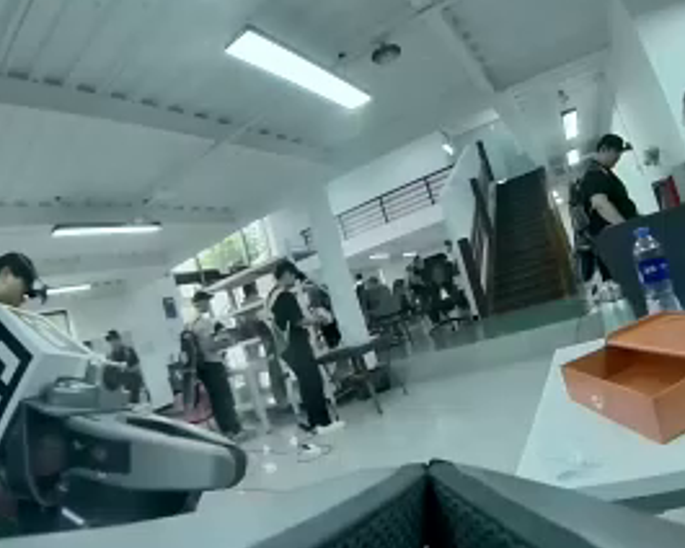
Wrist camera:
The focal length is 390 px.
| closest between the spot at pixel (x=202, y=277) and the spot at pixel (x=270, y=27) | the spot at pixel (x=270, y=27) |
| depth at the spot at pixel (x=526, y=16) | 2.54 meters |
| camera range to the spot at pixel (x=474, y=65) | 2.93 meters |
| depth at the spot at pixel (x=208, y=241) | 4.73 meters |
